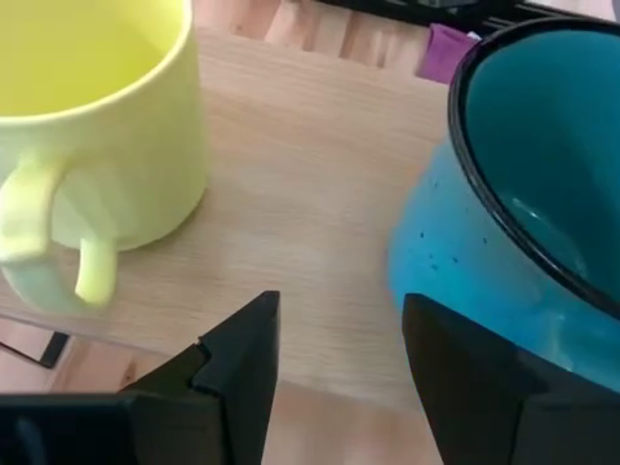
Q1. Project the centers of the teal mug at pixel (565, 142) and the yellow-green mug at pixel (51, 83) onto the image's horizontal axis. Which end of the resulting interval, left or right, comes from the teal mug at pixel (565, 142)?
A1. Right.

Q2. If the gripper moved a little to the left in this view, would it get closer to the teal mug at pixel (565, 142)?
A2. No.

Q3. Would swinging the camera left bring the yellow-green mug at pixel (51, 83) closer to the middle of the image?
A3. Yes.

